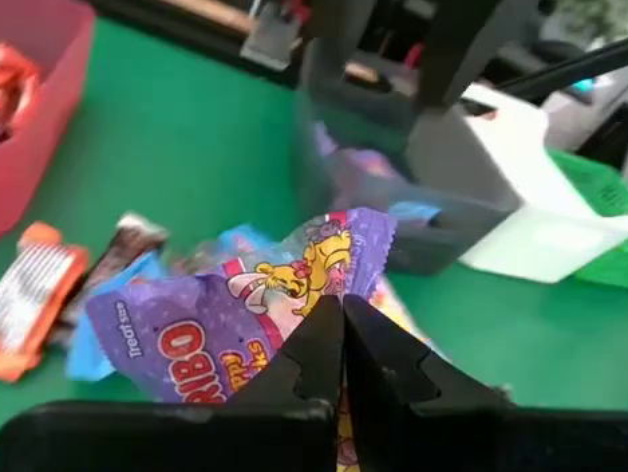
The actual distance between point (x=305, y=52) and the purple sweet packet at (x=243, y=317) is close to 40.7 cm.
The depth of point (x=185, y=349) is 11.6 cm.
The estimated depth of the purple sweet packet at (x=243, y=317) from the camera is 11.5 cm.
